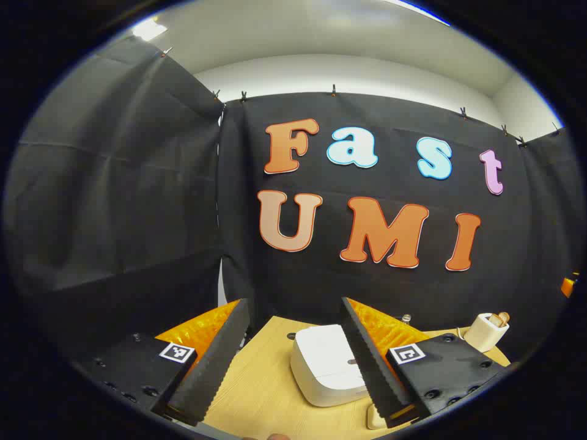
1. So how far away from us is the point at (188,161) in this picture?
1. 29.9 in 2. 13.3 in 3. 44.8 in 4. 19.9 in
1
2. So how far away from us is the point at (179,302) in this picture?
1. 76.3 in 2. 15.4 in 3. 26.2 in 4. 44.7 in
3
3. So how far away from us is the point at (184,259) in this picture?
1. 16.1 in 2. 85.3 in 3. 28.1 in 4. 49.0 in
3
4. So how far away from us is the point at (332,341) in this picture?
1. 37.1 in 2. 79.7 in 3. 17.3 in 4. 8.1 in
3
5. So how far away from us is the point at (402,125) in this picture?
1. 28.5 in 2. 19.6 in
1
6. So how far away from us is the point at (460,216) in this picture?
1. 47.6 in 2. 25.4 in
2
